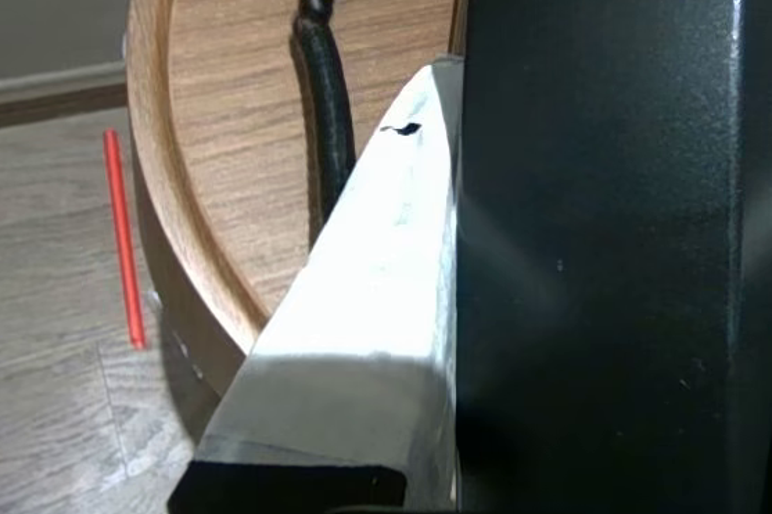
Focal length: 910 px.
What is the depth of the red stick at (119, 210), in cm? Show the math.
Actual size ≈ 24.5 cm
Opposite edges: (109, 129), (138, 349)
Size in pixels = √((138 − 109)² + (349 − 129)²) = 222 px
Depth = focal length × actual size ÷ size in pixels = 910 × 24.5 ÷ 222 = 100.4 cm
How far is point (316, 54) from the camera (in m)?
0.396
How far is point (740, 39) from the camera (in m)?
0.088
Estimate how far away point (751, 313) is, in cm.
8.5
